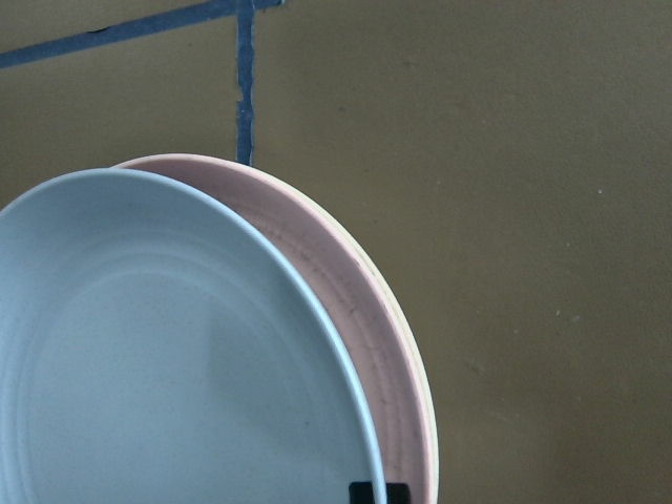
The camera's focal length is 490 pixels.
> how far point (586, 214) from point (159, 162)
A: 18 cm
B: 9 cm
A
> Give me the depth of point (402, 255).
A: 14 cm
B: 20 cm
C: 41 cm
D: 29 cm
B
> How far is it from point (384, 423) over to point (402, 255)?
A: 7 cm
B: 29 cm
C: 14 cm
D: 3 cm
A
